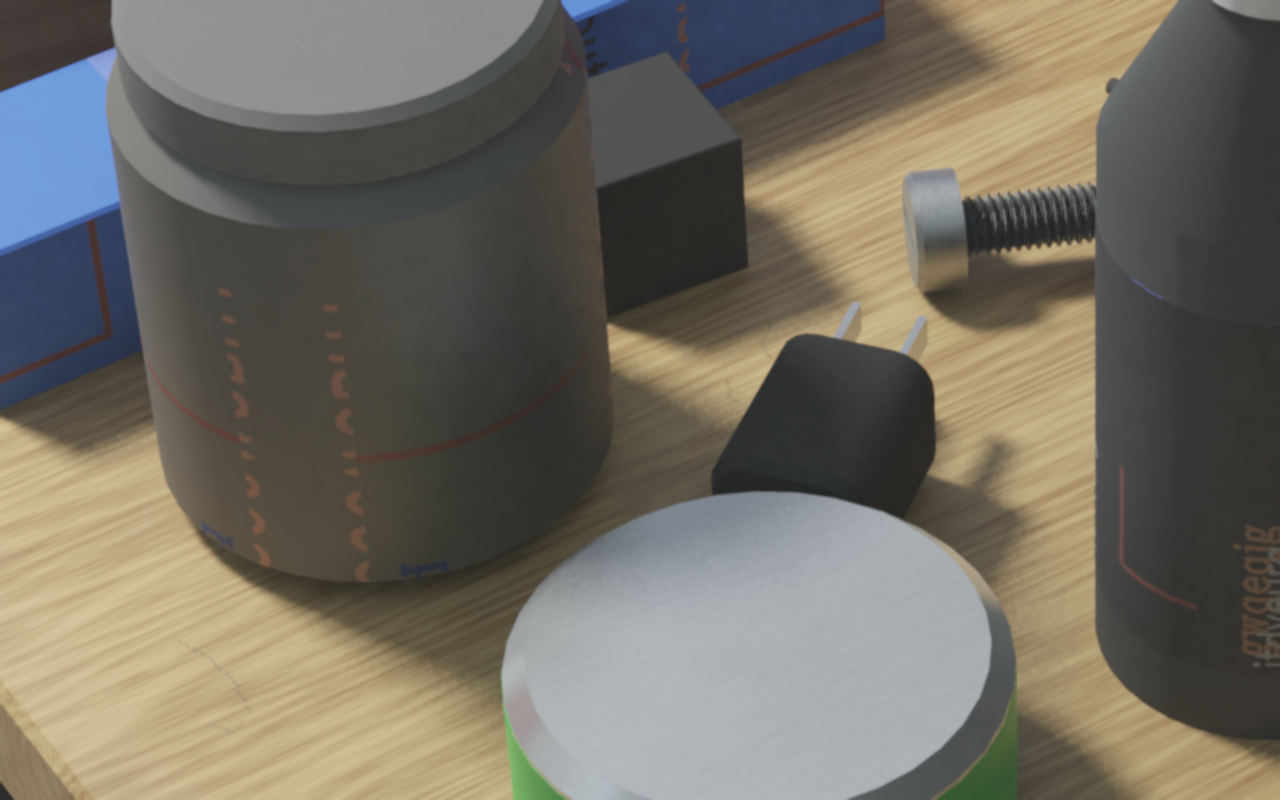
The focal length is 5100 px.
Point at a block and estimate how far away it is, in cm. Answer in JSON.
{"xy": [663, 184], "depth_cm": 94.7}
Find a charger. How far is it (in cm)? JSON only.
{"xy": [837, 422], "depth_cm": 89.0}
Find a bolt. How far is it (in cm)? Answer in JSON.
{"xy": [984, 224], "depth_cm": 95.3}
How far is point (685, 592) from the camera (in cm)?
85.1
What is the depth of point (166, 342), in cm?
88.7
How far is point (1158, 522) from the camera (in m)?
0.844
